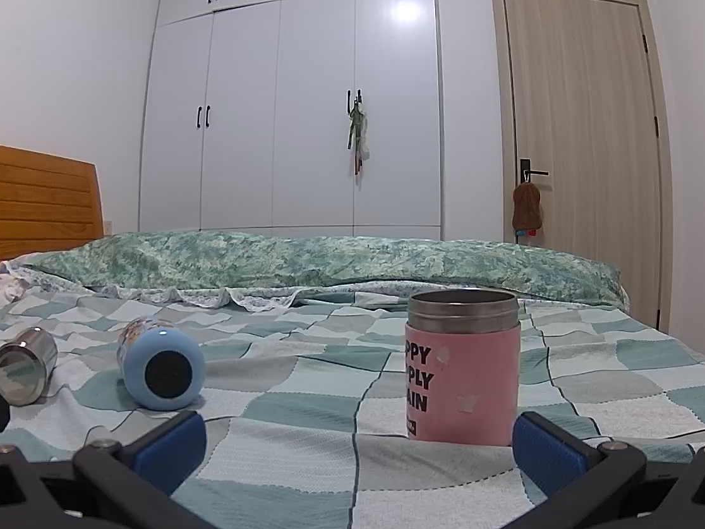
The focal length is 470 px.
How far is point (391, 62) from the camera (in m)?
2.137
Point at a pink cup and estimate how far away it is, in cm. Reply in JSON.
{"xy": [460, 373], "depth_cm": 28.8}
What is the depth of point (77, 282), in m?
1.206
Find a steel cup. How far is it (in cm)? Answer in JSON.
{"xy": [23, 366], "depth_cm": 35.8}
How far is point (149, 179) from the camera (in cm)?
243.9
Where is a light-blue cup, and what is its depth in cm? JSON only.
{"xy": [160, 370], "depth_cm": 38.7}
